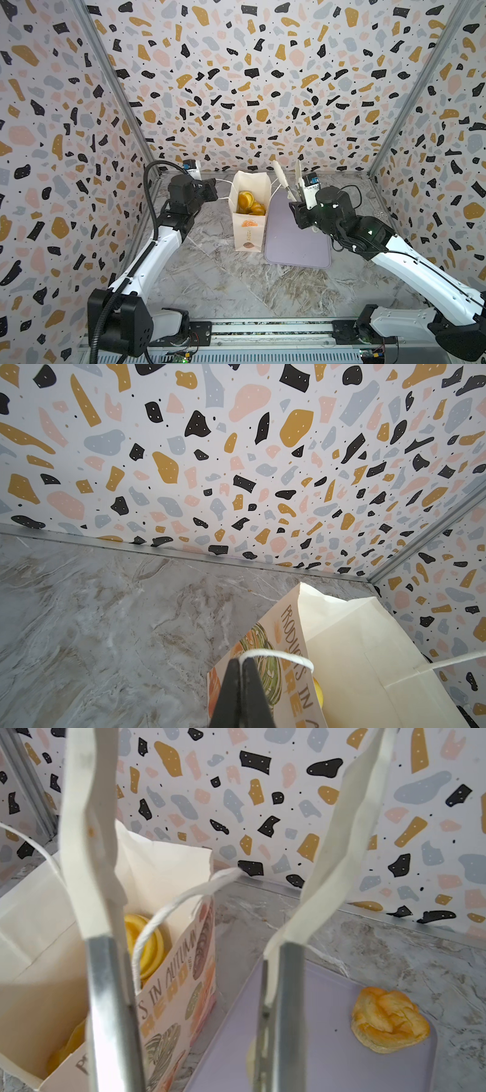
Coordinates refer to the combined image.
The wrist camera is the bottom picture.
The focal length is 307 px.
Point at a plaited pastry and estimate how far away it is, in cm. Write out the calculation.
Location: (391, 1019)
Opposite edges: (385, 1053), (396, 990)
Apparent size = √((396 − 385)² + (1053 − 990)²) = 64 px
Actual size ≈ 8.0 cm
Distance = focal length × actual size / apparent size = 307 × 8.0 / 64 = 38.4 cm
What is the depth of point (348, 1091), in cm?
39.5
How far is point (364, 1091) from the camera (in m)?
0.394
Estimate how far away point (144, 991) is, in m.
0.202
